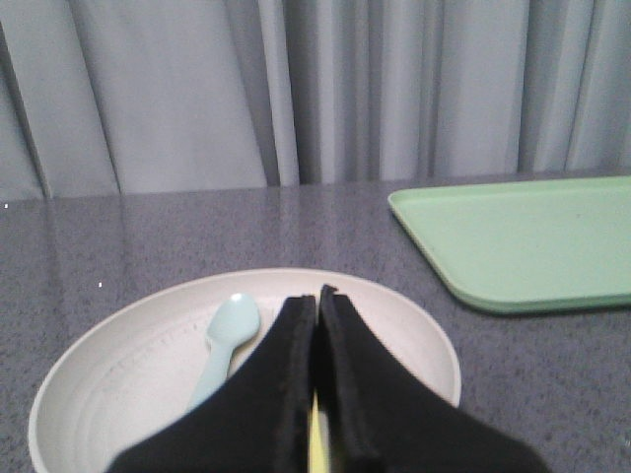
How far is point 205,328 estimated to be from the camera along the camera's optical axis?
31.6cm

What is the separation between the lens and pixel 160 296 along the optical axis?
31.3 centimetres

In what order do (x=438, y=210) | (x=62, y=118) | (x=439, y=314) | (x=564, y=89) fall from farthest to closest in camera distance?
(x=564, y=89) > (x=62, y=118) > (x=438, y=210) > (x=439, y=314)

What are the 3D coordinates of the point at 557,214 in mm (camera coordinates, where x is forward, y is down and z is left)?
(498, 0, -247)

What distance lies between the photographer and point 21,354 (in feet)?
1.011

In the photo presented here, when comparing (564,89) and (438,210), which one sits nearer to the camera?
(438,210)

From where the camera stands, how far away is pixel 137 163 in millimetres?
637

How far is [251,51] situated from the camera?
60.8cm

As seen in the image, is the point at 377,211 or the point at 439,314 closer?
the point at 439,314

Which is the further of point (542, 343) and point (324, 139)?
point (324, 139)

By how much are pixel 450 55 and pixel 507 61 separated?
2.93 inches

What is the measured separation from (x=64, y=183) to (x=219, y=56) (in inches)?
10.23

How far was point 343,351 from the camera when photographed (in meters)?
0.090

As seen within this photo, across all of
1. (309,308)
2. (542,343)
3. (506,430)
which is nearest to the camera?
(309,308)

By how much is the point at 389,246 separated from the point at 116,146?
1.282 ft

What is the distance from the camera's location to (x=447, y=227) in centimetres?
48.0

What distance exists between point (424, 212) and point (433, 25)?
255 mm

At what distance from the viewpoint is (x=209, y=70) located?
0.599 metres

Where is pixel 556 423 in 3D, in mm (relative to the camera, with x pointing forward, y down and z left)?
(231, 99, -114)

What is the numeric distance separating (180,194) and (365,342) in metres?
0.578

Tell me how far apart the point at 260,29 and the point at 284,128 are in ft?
0.405

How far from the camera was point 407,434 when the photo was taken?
6.3 centimetres

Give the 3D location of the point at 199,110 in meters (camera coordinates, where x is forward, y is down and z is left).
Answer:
(0.616, -0.132, 0.148)
